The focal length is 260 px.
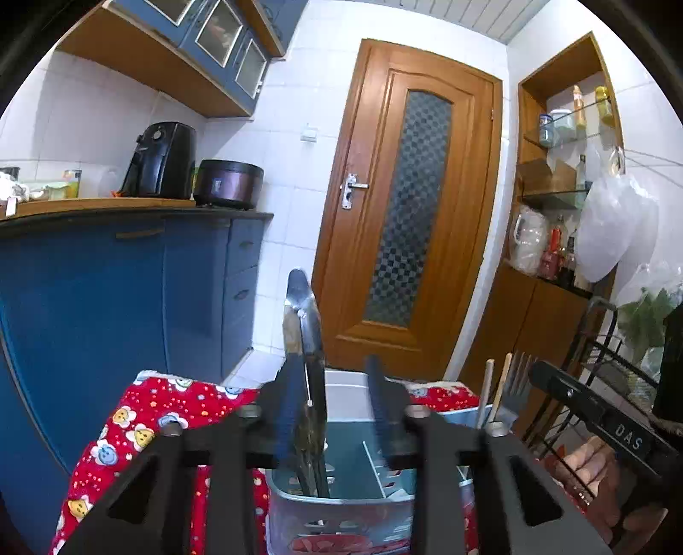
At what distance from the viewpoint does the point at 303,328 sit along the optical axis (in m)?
0.144

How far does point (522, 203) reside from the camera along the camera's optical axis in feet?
3.336

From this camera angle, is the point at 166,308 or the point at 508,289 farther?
the point at 508,289

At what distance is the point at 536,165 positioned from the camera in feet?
2.641

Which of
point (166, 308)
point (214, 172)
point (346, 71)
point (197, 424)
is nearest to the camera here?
point (197, 424)

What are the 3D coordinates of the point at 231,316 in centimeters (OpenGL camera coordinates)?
(-47.2, -10.9, -112.2)

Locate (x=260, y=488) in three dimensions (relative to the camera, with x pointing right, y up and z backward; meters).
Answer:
(-0.077, -0.198, -0.206)

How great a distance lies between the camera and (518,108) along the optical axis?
0.936 m

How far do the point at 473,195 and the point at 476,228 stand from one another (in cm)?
17.7

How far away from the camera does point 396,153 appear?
3.804 ft

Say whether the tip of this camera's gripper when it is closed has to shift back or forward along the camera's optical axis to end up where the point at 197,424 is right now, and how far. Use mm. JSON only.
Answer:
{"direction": "forward", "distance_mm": 129}

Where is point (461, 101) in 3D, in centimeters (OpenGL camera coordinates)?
(68.9, 105.2, -104.5)

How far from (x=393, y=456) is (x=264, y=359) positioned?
1476 millimetres

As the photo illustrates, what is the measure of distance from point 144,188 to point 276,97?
925mm

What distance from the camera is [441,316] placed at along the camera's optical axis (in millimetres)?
1359

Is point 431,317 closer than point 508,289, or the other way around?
point 508,289

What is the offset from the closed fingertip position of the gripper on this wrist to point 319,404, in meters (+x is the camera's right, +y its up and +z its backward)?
(-0.009, -0.025, -0.001)

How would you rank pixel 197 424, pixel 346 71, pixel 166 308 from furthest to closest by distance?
pixel 346 71 → pixel 166 308 → pixel 197 424

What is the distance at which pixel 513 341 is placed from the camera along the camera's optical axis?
900 mm

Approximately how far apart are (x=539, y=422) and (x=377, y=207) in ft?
3.688

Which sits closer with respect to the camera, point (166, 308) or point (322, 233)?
point (166, 308)

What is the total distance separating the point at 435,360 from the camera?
1.422 metres

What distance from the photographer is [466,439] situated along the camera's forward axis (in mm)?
65

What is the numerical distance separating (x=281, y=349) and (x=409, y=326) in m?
0.739

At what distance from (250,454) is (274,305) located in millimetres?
1400

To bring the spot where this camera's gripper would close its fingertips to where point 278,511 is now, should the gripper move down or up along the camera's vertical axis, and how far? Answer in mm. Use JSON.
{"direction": "down", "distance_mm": 80}

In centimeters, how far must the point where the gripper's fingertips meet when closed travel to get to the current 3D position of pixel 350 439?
7.3
